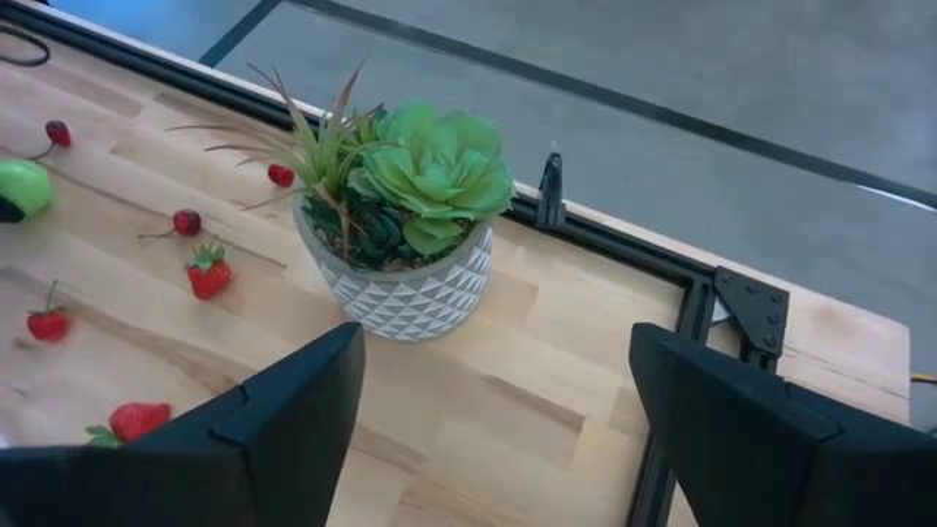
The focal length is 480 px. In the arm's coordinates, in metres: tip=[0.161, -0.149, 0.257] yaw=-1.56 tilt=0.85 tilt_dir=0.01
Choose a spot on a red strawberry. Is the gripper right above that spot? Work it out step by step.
Red strawberry: pixel (47, 322)
Where the gripper would land: (479, 460)
Error right in the image: about -0.339 m
Error up in the image: about 0.095 m
Image right, in the arm's axes = (cos(yaw), sin(yaw)) = (cos(-1.56), sin(-1.56)) = (0.011, -1.000)
Image up, in the arm's axes = (-sin(yaw), cos(yaw)) = (1.000, 0.011)
Move = error right * image right + error up * image up = -0.339 * (0.011, -1.000) + 0.095 * (1.000, 0.011) = (0.091, 0.340) m
Goal = tip + move = (0.161, -0.149) + (0.091, 0.340) = (0.252, 0.191) m
Distance to move = sqrt(0.091^2 + 0.340^2) = 0.352 m
Lined up (within 0.02 m)? 0.352 >= 0.02, so no
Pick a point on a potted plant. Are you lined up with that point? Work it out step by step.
Potted plant: pixel (404, 192)
Where the gripper would land: (479, 460)
Error right in the image: about -0.045 m
Error up in the image: about 0.122 m
Image right, in the arm's axes = (cos(yaw), sin(yaw)) = (cos(-1.56), sin(-1.56)) = (0.011, -1.000)
Image up, in the arm's axes = (-sin(yaw), cos(yaw)) = (1.000, 0.011)
Move = error right * image right + error up * image up = -0.045 * (0.011, -1.000) + 0.122 * (1.000, 0.011) = (0.122, 0.046) m
Goal = tip + move = (0.161, -0.149) + (0.122, 0.046) = (0.283, -0.103) m
Distance to move = sqrt(0.122^2 + 0.046^2) = 0.130 m
Lined up (within 0.02 m)? 0.130 >= 0.02, so no
